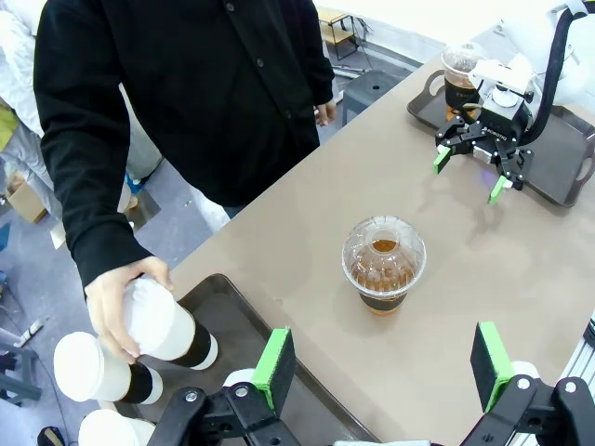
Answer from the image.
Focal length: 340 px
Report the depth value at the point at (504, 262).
About 0.457 m.
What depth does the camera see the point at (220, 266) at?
About 0.563 m.
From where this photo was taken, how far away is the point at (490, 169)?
About 0.548 m.
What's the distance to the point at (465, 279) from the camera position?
About 0.461 m.
